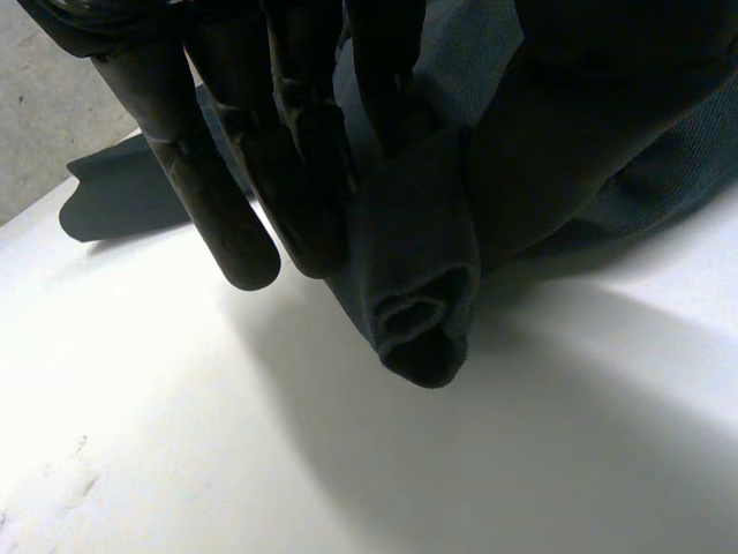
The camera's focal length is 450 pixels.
Prompt: What's the z-distance of the surface at 24,49 from the camera? Tell me briefly.
Response: Roughly 54.1cm.

Prompt: The surface at 24,49 from the surface at 196,187, distance? Tell me briefly.
Response: I get 61.8cm.

Prompt: Is the gap between the camera and the surface at 125,442 smaller than 20cm? (yes/no)
Response: yes

Prompt: The surface at 40,177 — depth? Tell me briefly.
Response: Around 59.2cm.

Prompt: Tell which is farther away: the surface at 196,187 or the surface at 72,121. Tell me briefly.
Response: The surface at 72,121 is the farther one.

Prompt: How far away from the viewer does the surface at 118,115 sit? Tell me briefly.
Response: Roughly 61.6cm from the viewpoint.

